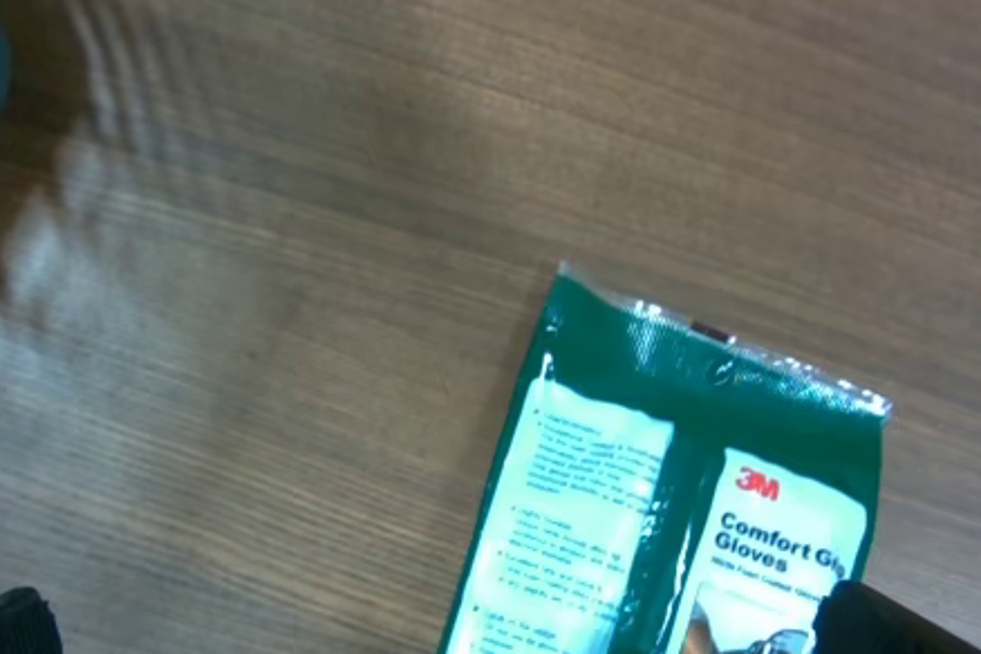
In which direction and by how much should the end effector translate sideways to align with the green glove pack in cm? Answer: 8 cm right
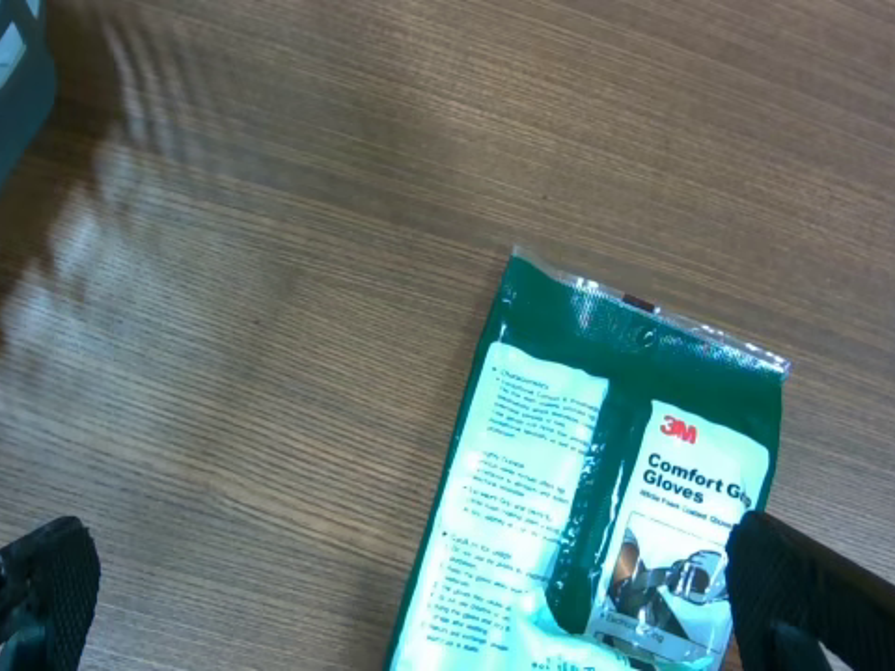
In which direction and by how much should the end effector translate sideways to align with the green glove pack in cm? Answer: 8 cm right
